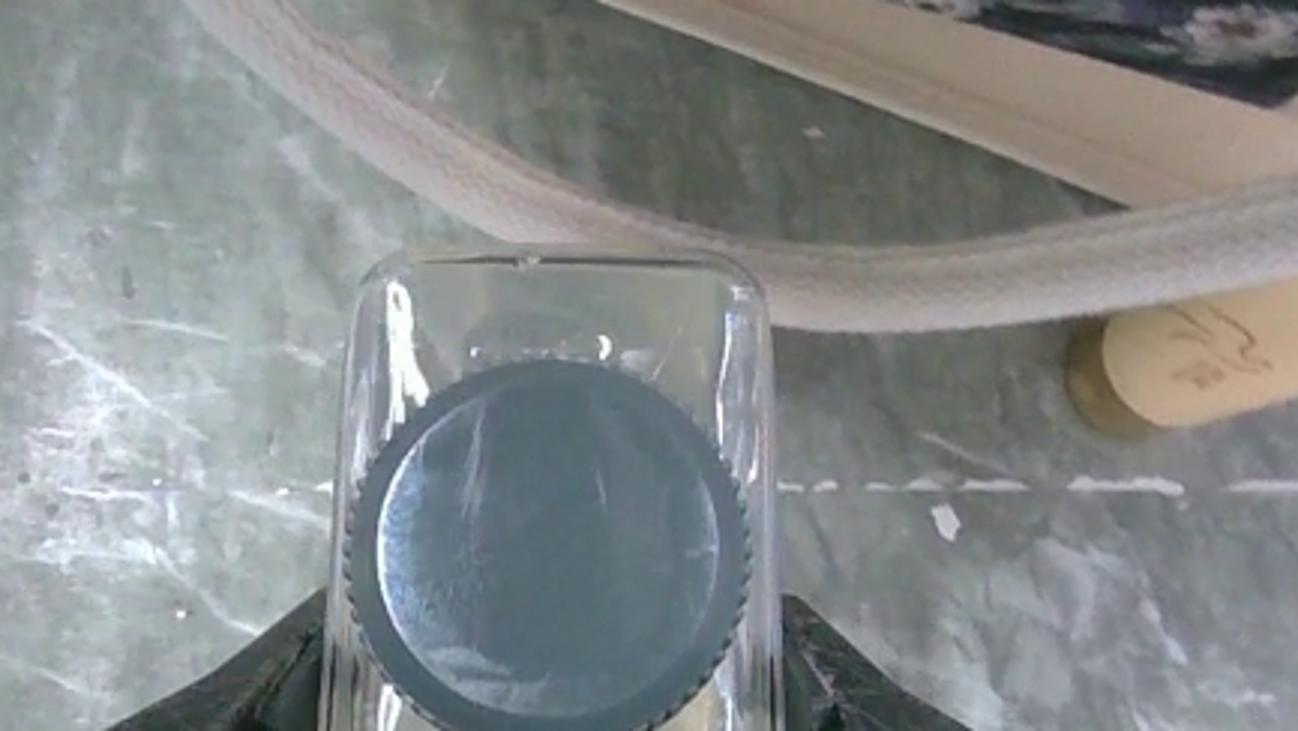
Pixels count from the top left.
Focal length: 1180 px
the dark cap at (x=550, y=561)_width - 3.4 cm
